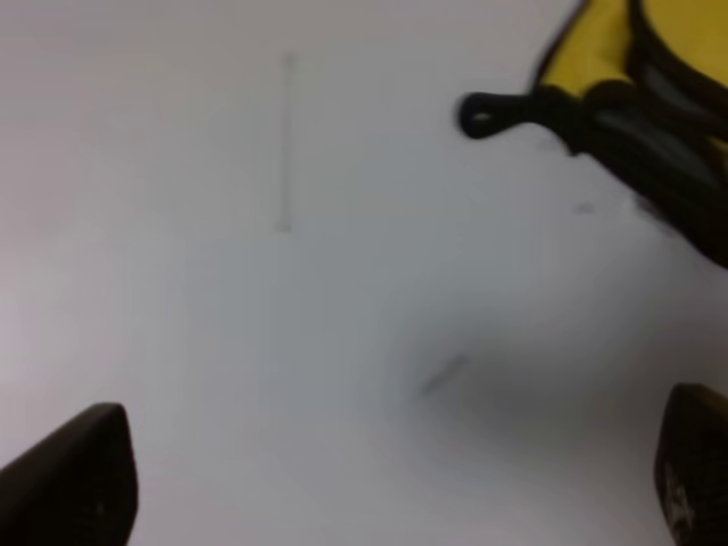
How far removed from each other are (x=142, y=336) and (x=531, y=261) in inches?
7.21

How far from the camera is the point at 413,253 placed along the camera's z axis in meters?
0.325

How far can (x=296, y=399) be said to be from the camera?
314 millimetres

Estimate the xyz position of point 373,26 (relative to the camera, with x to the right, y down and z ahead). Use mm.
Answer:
(5, -115, 331)

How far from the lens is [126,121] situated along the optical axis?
1.033ft

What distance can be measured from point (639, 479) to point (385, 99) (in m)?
0.218

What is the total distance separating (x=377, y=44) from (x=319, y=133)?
52 millimetres

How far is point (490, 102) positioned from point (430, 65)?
34mm

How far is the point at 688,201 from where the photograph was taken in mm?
336

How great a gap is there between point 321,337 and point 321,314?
1.0cm

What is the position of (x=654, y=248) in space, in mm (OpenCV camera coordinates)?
(142, -10, 340)

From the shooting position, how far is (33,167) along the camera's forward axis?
309mm

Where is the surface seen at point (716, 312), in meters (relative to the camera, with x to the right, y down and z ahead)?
(0.173, 0.021, 0.341)

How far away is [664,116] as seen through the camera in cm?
32.1

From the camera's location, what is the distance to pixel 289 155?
0.322 meters

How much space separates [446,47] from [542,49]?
4.7 cm

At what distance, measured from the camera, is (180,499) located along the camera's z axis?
0.305 metres

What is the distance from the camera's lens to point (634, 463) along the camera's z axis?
0.333m
